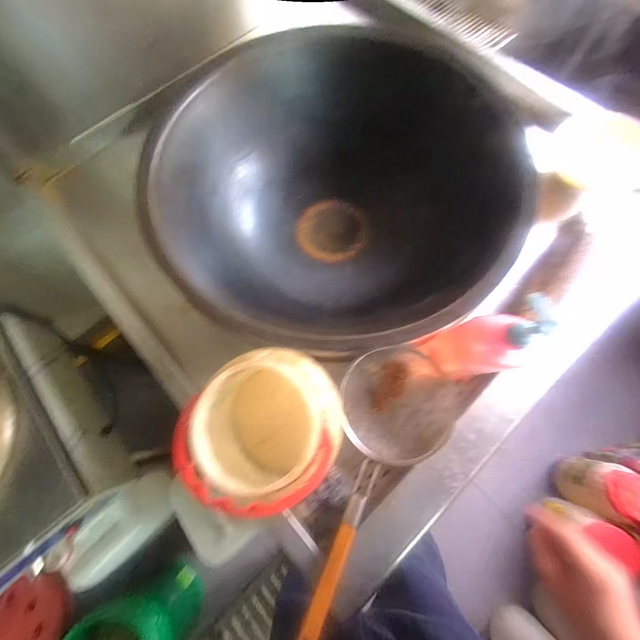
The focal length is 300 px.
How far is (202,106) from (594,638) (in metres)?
1.098

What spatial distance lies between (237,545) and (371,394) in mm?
652

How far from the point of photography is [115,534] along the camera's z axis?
0.837 meters

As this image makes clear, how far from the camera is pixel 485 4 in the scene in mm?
1193

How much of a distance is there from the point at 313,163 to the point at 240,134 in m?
0.218

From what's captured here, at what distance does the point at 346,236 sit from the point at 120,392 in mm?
769

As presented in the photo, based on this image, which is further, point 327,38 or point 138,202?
point 327,38

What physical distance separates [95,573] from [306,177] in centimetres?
123.4

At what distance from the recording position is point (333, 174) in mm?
912

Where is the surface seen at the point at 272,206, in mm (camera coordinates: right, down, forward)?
(-144, -345, 906)

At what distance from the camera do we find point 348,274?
0.832 m

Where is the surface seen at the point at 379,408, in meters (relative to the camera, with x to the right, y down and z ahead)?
(0.106, 0.158, 0.535)

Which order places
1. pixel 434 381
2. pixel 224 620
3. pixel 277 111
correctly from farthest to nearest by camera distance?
pixel 224 620
pixel 277 111
pixel 434 381

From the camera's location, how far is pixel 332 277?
828 mm

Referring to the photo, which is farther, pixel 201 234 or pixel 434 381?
pixel 201 234

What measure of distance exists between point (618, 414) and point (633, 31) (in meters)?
1.555

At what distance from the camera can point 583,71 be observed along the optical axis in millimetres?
1302

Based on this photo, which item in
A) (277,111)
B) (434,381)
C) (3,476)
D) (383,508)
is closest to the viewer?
(383,508)

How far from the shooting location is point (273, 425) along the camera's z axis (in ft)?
1.664

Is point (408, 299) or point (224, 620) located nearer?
point (408, 299)

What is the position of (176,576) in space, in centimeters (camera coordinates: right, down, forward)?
(-50.4, 90.3, 105.0)

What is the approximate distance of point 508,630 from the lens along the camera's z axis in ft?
3.016

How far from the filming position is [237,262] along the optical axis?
0.719 meters
